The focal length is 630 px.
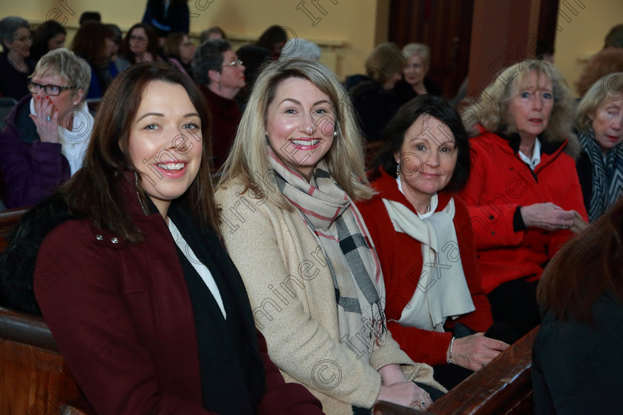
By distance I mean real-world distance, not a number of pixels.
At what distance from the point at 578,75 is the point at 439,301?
194 inches

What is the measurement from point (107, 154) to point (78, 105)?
162 centimetres

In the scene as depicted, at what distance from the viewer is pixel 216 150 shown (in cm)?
346

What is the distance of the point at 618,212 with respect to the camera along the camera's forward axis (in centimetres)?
121

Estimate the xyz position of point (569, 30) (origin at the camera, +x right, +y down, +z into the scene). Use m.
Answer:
(2.56, -1.76, 6.27)

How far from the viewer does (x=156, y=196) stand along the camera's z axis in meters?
1.48

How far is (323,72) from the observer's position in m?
1.97

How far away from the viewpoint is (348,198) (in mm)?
1990

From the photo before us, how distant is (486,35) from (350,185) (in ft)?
8.29

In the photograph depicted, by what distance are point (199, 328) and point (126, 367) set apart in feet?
0.64

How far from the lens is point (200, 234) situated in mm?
1560

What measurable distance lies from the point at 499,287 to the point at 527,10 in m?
2.24

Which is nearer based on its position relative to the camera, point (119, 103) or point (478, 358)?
point (119, 103)

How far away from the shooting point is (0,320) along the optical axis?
1299 millimetres

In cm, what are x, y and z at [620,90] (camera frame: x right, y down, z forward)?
(154, -59, 316)

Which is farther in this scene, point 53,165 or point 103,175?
point 53,165

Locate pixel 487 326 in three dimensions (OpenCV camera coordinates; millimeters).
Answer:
(645, 436, 2318)

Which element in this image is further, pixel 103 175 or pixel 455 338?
pixel 455 338

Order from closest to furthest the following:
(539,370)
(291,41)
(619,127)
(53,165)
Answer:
(539,370) < (53,165) < (619,127) < (291,41)

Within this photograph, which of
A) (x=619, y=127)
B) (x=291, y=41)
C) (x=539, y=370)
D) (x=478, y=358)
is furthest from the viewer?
(x=291, y=41)

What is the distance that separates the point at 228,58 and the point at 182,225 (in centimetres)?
255

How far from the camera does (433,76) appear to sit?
24.6ft

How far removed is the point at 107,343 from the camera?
121 cm
